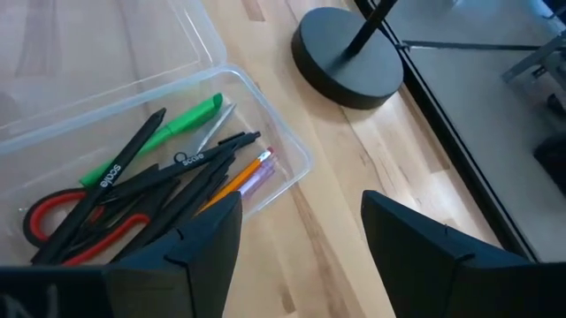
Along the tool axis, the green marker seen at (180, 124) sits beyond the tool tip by one hundred forty-six millimetres.
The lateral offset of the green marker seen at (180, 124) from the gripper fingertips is ninety-seven millimetres to the left.
